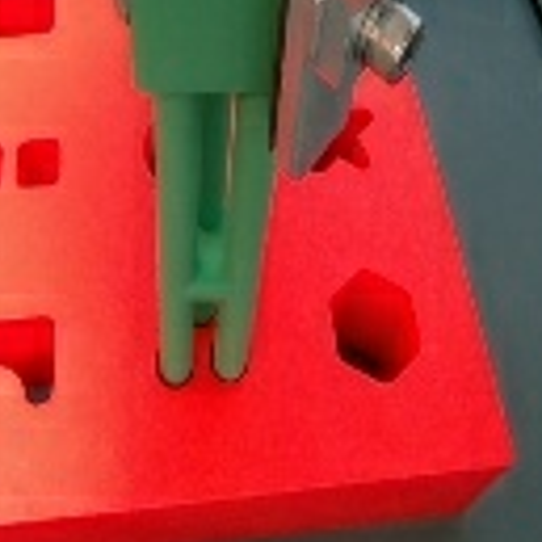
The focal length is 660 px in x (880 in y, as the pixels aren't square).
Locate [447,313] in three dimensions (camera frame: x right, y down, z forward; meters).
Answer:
(0.067, 0.012, 0.264)

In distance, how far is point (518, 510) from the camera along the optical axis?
11.45 inches

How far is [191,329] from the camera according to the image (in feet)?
0.721

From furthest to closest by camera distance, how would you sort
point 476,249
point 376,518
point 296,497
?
point 476,249 → point 376,518 → point 296,497

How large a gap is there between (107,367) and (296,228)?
86 mm

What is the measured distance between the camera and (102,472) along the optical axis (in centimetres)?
22.2

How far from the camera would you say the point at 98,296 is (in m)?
0.246

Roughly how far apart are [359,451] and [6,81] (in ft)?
0.619

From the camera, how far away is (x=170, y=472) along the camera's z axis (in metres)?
0.226

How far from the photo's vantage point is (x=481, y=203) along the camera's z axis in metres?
0.348

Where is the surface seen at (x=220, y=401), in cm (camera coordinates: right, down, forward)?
(-1.8, 3.5, 23.8)

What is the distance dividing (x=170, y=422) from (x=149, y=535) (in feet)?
0.116

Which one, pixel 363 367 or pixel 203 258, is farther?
pixel 363 367

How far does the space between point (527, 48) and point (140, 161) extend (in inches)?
9.79

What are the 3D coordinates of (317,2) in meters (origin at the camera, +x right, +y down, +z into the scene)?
(0.008, -0.033, 0.107)

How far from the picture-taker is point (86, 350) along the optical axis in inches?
9.32

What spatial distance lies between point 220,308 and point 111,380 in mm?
49

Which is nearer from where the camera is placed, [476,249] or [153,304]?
[153,304]

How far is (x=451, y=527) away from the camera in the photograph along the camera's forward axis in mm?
283

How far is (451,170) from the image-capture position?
354 millimetres

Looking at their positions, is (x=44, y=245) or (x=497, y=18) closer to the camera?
(x=44, y=245)

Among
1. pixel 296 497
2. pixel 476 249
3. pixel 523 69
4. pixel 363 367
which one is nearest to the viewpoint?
pixel 296 497

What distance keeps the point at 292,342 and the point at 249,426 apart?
0.030 metres
